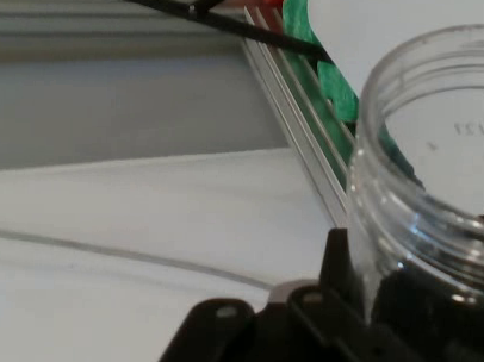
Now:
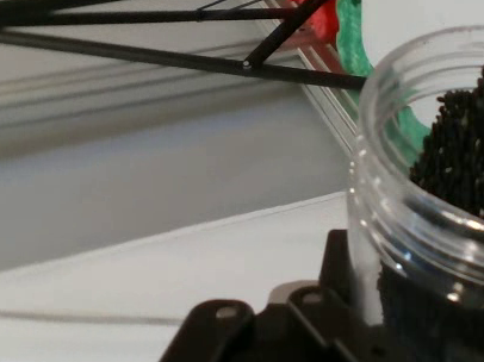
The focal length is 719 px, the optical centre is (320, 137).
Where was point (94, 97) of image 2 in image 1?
[33, 17]
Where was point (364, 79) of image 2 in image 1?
[302, 43]
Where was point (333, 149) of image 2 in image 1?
[262, 108]
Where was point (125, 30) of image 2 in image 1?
out of view
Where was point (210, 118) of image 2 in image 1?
[147, 59]
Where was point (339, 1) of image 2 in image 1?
out of view
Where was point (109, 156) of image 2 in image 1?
[39, 78]
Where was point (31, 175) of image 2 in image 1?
out of view
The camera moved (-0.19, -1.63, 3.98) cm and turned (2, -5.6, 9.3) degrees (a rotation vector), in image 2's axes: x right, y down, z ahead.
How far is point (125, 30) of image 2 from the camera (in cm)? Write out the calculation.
In image 1: out of view, so can't triangulate
Depth: about 126.4 cm
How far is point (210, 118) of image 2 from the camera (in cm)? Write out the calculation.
In image 1: (147, 59)
Lens distortion: small
Without the rotation = (147, 59) rotated by (-2, 5.6, -9.3) degrees = (212, 108)
Shift in y = 108 - 118 = -10 px
Pixels from centre = 108 - 137 = -29 px
Depth = (focal length * move down - pixels from centre * move ahead) / shift = (719 * (-1.63) - (-29) * 3.98) / (-10) = (-1171.97 - (-115.42)) / (-10) = -1056.55 / (-10) = 105.7 cm
